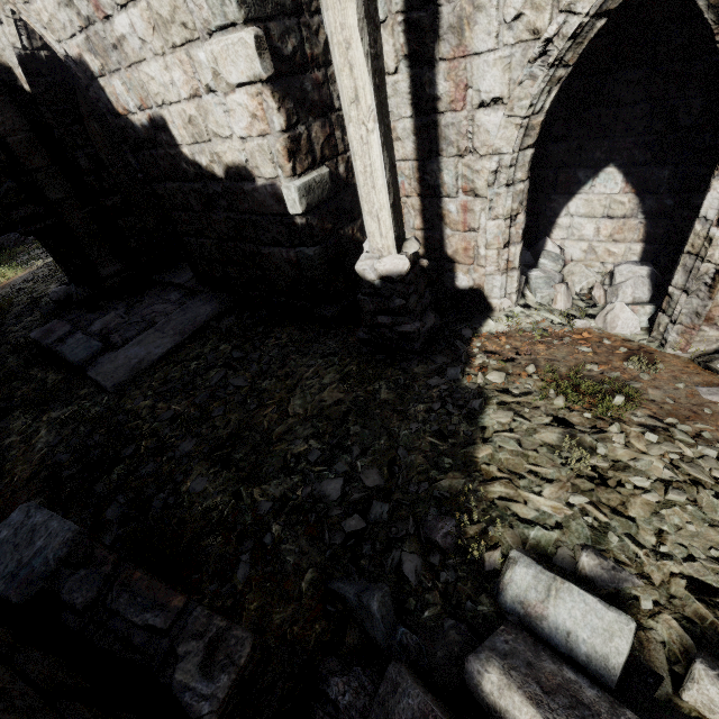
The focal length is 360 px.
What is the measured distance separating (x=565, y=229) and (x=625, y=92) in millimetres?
2078

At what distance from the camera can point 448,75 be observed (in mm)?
3441

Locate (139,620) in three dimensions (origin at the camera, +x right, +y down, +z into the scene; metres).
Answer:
(-0.87, 1.03, 1.42)

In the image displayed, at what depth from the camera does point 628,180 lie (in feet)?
18.7

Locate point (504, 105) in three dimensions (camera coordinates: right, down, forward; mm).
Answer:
(1354, -2368, 3346)

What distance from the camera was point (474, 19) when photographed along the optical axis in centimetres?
308

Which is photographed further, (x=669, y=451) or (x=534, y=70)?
(x=534, y=70)

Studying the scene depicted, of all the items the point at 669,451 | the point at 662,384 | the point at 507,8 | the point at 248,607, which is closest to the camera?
the point at 248,607

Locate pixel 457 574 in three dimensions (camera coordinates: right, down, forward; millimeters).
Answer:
(599, 1311, 2191)

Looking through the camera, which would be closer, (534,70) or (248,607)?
(248,607)

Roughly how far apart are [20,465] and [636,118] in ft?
30.5

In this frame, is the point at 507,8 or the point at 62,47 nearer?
the point at 507,8

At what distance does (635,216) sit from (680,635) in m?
6.35

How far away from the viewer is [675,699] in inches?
62.9

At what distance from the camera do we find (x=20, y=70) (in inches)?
214

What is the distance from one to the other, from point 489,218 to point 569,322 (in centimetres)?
175

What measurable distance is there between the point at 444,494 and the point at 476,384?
1.31 metres

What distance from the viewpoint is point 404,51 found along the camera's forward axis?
3512 millimetres

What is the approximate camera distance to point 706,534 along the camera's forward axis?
6.82ft

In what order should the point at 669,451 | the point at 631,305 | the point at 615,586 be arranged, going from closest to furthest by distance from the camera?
the point at 615,586
the point at 669,451
the point at 631,305

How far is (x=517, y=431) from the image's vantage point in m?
2.95

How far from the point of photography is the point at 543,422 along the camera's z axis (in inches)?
118

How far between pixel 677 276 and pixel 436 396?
2.68m
